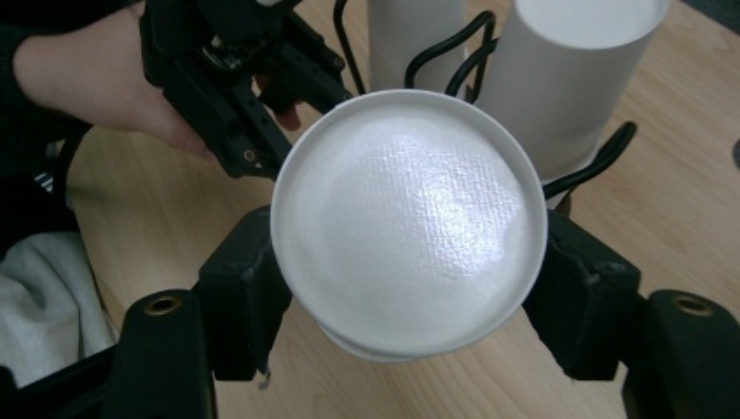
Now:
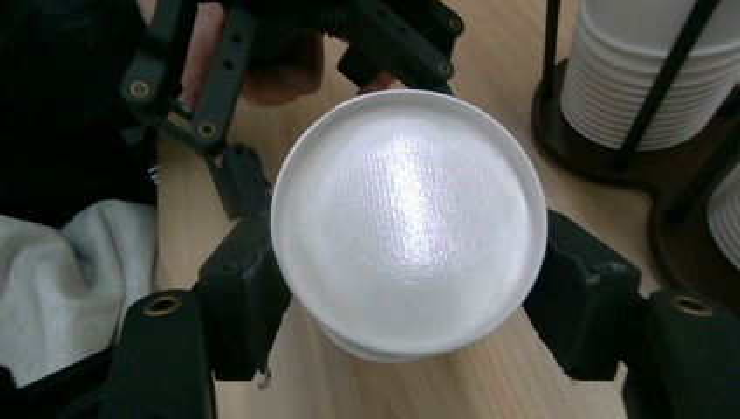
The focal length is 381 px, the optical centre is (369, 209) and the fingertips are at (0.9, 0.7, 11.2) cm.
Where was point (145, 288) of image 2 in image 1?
[98, 305]
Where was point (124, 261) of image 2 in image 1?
[70, 283]
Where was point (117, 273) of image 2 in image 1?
[67, 294]
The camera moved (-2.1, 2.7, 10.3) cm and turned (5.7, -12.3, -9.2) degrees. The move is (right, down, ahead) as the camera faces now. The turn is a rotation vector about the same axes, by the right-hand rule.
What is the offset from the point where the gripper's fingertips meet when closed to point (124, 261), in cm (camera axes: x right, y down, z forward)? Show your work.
In image 1: (70, 283)
Lens distortion: small
Without the rotation = (70, 283) rotated by (-5.7, 12.3, 9.2) degrees = (171, 273)
Shift in x = 171 − 124 = 47 px
Pixels from centre = 171 − 369 = -198 px
Depth = (focal length × move right − pixels from centre × move ahead) / shift = (381 × (-2.1) − (-198) × 10.3) / 47 = (-800.1 − (-2039.4)) / 47 = 1239.3 / 47 = 26.4 cm
Right of the camera = (x − centre x) × depth / focal length = (124 − 369) × 26.4 / 381 = -17.0 cm
Down from the camera = (y − centre y) × depth / focal length = (261 − 209) × 26.4 / 381 = 3.6 cm
Offset = (right, down, depth) − fingertips = (-17.0, 3.6, 26.4) − (0.9, 0.7, 11.2) = (-17.9, 2.9, 15.2) cm
Between the fingers? no
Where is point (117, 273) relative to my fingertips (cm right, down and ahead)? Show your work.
In image 1: (67, 294)
Lens distortion: small
Without the rotation = (67, 294) rotated by (-5.7, 12.3, 9.2) degrees = (167, 282)
Shift in x = 167 − 117 = 50 px
Pixels from centre = 167 − 369 = -202 px
Depth = (focal length × move right − pixels from centre × move ahead) / shift = (381 × (-2.1) − (-202) × 10.3) / 50 = (-800.1 − (-2080.6)) / 50 = 1280.5 / 50 = 25.6 cm
Right of the camera ≈ -17.1 cm
Down from the camera ≈ 4.4 cm
Offset = (right, down, depth) − fingertips = (-17.1, 4.4, 25.6) − (0.9, 0.7, 11.2) = (-18.0, 3.7, 14.4) cm
Between the fingers? no
